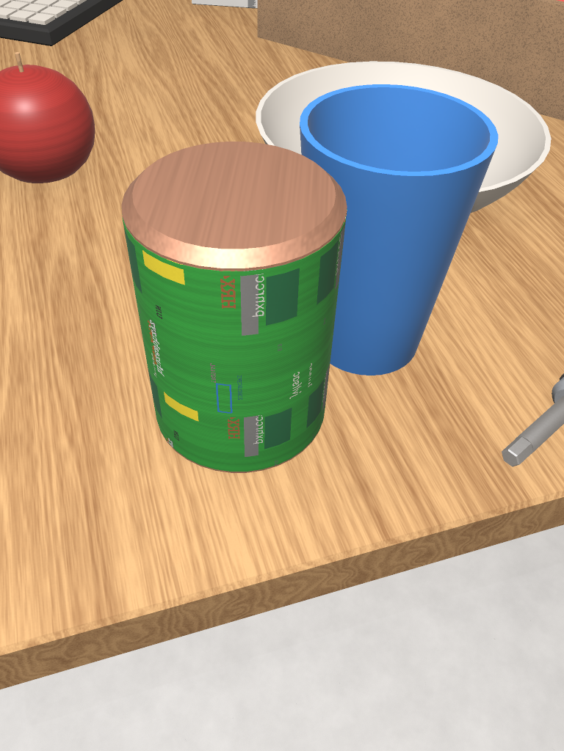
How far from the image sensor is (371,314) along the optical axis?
0.925ft

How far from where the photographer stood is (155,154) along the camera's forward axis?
455mm

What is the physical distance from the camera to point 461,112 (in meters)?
0.269

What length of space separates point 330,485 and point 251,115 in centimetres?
33.3

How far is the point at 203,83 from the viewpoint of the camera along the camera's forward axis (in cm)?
53.5

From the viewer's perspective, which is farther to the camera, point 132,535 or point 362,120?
point 362,120

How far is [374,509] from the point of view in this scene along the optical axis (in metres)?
0.263

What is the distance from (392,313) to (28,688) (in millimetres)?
911

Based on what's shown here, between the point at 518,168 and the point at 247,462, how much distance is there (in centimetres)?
25.7

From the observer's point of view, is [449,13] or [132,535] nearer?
[132,535]

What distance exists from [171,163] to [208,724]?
35.01 inches

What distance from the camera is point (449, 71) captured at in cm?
44.9

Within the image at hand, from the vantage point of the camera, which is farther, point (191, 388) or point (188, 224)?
point (191, 388)

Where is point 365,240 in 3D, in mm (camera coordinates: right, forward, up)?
(31, 252, 51)

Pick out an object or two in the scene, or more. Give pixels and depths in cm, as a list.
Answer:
- can (236, 298): 20.3 cm

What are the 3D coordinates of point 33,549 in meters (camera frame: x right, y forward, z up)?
(-0.092, 0.247, -0.065)

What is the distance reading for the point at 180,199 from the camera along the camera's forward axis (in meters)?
0.213

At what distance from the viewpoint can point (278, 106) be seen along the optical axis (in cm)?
42.5
